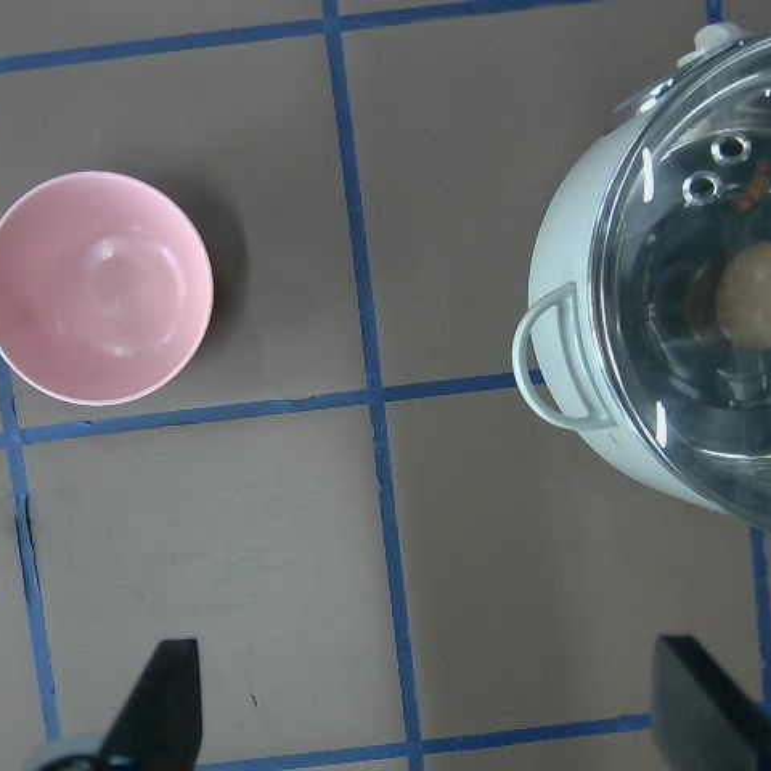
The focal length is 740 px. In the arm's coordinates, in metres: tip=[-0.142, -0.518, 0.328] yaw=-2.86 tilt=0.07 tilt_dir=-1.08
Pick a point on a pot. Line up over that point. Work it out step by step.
Pot: pixel (697, 322)
Where the gripper would land: (390, 456)
Error right in the picture ≈ 0.164 m
Error up in the picture ≈ 0.083 m
Picture right, in the arm's axes = (cos(yaw), sin(yaw)) = (cos(-2.86), sin(-2.86)) = (-0.961, -0.278)
Picture up, in the arm's axes = (-sin(yaw), cos(yaw)) = (0.278, -0.961)
Move = error right × picture right + error up × picture up = 0.164 × (-0.961, -0.278) + 0.083 × (0.278, -0.961) = (-0.135, -0.125) m
Goal = tip + move = (-0.142, -0.518) + (-0.135, -0.125) = (-0.277, -0.643) m
Length of the move = √((-0.135)² + (-0.125)²) = 0.184 m
Lined up to begin with (within 0.02 m)? 0.184 ≥ 0.02, so no
